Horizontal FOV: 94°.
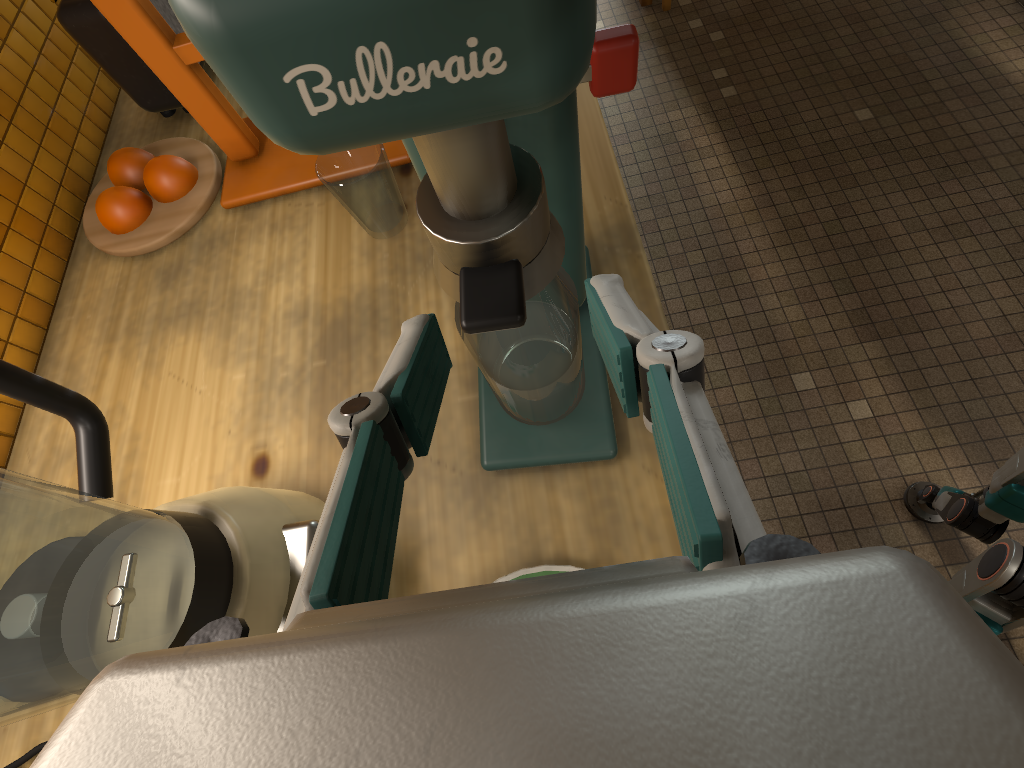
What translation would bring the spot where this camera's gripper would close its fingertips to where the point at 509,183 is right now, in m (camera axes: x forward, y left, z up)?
(0.028, 0.002, 0.070)

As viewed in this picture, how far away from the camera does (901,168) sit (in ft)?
4.911

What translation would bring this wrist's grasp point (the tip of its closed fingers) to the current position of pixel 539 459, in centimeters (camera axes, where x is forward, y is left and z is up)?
(23.4, -2.2, -7.9)

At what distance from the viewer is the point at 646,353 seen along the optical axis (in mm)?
122

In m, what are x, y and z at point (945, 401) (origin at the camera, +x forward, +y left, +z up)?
(1.217, -1.109, -0.045)

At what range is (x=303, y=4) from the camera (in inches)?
3.98

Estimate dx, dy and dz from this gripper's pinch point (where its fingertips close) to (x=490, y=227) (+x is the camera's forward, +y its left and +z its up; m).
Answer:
(0.032, 0.011, 0.053)

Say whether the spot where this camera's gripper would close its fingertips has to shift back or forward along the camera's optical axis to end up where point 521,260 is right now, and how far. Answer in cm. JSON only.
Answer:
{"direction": "forward", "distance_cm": 4.9}

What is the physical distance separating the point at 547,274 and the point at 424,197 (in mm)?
68

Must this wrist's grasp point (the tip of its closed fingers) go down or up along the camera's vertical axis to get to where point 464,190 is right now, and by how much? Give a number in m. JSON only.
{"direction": "up", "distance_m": 0.064}

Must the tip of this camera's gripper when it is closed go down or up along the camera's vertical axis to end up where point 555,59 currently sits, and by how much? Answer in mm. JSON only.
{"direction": "up", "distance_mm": 64}

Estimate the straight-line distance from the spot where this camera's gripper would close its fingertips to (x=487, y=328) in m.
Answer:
0.041

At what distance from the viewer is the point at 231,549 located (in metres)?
0.318

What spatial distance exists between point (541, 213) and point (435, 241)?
0.160 ft

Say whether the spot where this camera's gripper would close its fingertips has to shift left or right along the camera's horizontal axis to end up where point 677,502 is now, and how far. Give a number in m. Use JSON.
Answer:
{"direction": "right", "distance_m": 0.030}

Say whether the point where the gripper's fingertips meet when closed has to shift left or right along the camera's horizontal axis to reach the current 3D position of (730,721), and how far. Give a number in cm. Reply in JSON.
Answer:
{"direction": "right", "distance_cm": 1.6}

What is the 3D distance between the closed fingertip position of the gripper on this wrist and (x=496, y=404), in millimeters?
262

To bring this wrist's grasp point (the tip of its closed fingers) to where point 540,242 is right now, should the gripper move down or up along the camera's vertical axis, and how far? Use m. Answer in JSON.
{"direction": "up", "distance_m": 0.052}

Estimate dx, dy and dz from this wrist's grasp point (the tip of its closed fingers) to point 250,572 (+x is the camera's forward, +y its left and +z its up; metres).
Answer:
(0.141, 0.173, -0.138)

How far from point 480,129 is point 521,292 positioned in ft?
0.219
